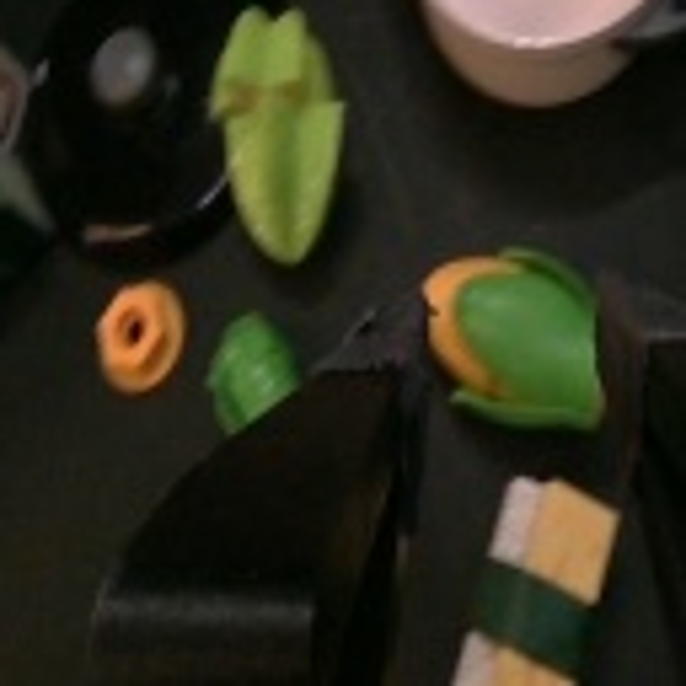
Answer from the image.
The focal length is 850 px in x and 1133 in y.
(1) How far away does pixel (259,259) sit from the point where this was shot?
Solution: 14.2 inches
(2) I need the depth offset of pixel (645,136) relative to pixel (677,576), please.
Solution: 8.7 inches
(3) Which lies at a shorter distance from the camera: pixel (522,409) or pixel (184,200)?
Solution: Pixel (522,409)
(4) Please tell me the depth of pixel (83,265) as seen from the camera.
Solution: 14.9 inches
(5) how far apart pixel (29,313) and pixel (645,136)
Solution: 10.4 inches
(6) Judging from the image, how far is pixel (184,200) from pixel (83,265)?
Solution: 2.1 inches
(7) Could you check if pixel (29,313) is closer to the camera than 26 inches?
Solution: Yep
